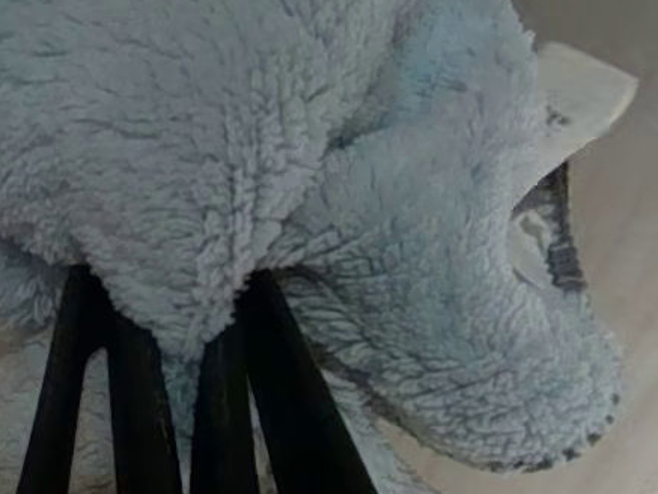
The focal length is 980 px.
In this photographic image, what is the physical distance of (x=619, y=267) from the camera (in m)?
0.35

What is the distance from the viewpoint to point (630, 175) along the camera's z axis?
14.32 inches

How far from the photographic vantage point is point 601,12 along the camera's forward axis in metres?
0.39

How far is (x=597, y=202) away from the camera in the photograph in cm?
36.2

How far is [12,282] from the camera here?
0.12 metres
